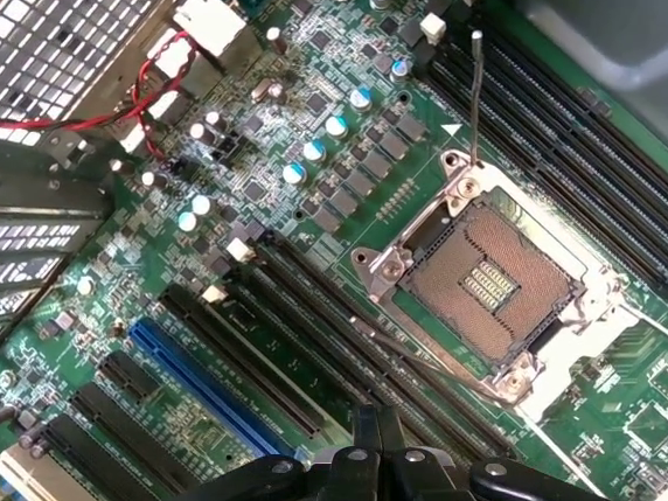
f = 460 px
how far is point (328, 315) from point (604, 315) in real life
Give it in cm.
11.6 cm
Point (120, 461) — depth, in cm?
21.2 cm
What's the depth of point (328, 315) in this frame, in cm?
19.7 cm
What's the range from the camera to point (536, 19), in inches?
7.3 in
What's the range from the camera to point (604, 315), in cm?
19.1 cm
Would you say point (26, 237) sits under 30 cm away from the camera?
yes
